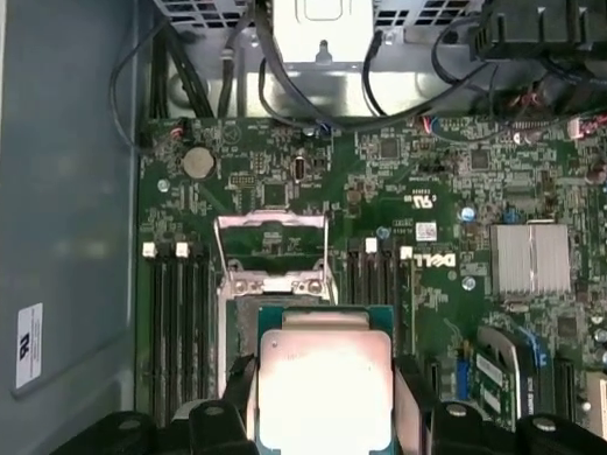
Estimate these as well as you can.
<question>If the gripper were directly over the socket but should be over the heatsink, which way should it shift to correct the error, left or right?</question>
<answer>Right</answer>
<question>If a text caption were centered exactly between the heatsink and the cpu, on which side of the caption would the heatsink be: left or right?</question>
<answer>Right</answer>
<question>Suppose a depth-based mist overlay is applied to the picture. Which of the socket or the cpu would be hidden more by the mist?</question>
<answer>The socket</answer>
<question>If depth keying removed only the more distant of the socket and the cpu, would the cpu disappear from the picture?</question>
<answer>No</answer>
